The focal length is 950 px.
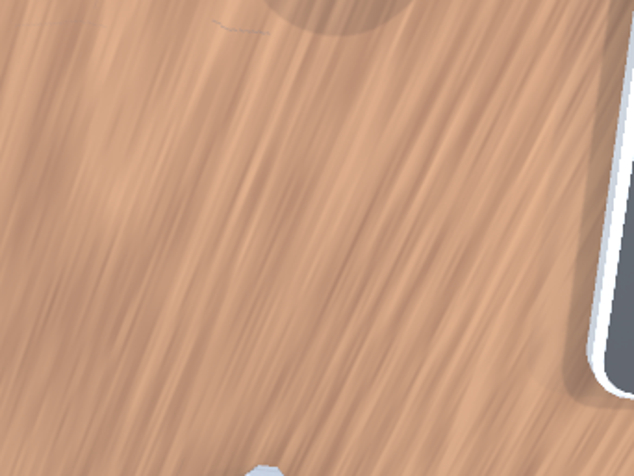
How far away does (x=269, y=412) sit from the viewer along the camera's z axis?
0.719ft

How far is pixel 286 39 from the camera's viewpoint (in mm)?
190

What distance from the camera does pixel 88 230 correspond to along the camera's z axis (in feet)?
0.672

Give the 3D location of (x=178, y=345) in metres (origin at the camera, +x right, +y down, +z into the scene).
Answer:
(-0.031, 0.024, 0.214)

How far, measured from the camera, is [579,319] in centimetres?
21.0

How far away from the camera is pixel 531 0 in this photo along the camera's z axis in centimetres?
18.7

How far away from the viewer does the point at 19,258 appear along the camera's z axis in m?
0.207

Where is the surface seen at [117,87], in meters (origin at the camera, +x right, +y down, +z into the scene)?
(-0.040, -0.030, 0.194)

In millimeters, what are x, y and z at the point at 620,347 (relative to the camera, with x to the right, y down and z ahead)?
(65, 24, 203)

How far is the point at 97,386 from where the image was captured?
217 mm

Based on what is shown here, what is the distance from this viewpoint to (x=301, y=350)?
0.701 ft

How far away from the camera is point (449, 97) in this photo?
194mm
